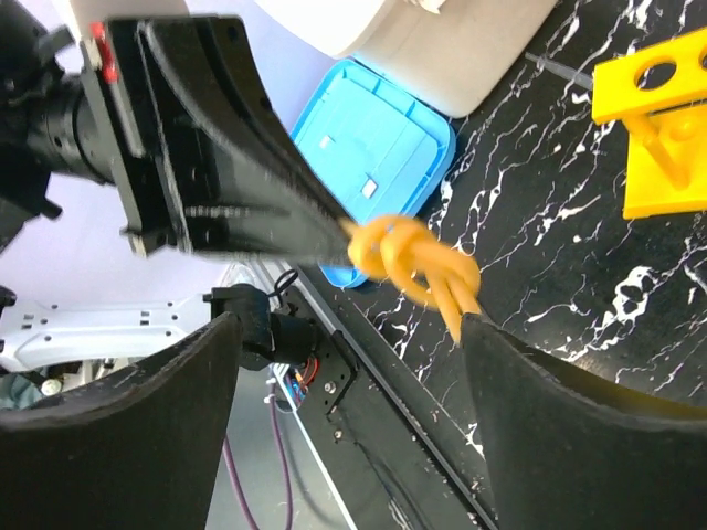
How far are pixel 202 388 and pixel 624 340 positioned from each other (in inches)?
12.31

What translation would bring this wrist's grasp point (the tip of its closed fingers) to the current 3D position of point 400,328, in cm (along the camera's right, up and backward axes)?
(4.8, -4.5, -32.7)

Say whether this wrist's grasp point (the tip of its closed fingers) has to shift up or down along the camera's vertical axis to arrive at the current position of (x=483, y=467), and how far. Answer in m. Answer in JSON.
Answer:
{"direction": "down", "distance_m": 0.156}

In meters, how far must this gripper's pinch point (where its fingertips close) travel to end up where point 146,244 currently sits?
0.106

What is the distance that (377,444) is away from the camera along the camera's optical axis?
0.456 metres

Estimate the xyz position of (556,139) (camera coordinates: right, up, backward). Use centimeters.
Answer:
(18.1, 11.9, -39.3)

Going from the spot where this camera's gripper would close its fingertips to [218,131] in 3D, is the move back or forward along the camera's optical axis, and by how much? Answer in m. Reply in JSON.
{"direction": "forward", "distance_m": 0.022}

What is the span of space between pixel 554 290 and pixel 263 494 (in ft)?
1.514

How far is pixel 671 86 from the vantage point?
0.247m

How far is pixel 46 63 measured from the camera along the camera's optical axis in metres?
0.206

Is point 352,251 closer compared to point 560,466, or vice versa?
point 560,466

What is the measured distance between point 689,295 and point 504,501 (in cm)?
26.9

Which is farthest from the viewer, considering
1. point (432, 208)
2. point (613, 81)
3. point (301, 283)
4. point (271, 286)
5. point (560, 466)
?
point (271, 286)

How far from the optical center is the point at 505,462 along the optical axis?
10.4 cm

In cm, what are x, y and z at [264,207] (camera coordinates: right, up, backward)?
(-4.1, 2.8, -19.1)

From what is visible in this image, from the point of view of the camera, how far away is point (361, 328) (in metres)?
0.529

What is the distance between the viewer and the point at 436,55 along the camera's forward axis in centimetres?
40.3

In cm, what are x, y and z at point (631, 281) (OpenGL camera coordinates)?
(20.4, -0.8, -32.0)

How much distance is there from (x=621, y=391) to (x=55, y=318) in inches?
19.29

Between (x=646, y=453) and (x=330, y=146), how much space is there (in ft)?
2.078

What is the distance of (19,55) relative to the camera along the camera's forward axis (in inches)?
7.55

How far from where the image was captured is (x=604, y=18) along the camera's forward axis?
1.267 feet

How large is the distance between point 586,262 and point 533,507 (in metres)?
0.303

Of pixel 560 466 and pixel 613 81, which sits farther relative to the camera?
pixel 613 81

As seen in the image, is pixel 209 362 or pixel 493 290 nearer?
pixel 209 362

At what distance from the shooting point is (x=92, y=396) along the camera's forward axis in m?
0.078

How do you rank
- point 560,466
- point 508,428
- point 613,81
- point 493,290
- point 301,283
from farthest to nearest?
point 301,283, point 493,290, point 613,81, point 508,428, point 560,466
